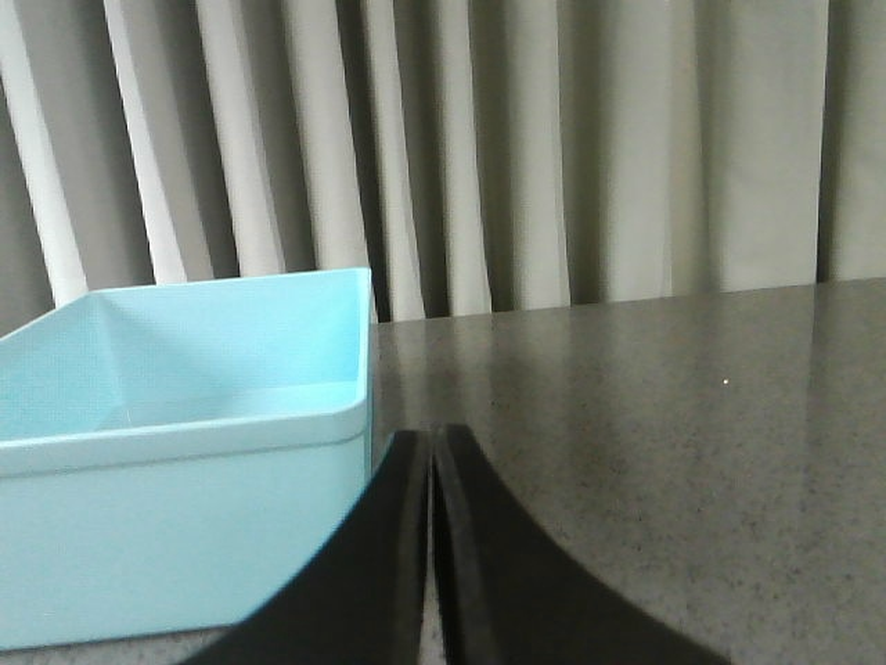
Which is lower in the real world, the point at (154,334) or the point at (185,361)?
point at (185,361)
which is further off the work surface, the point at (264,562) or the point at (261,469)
point at (261,469)
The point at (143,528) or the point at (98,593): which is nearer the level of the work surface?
point at (98,593)
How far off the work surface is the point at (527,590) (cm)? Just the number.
16.9
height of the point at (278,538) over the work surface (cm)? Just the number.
4.7
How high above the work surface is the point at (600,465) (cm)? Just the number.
0.0
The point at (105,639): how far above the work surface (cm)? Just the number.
0.0
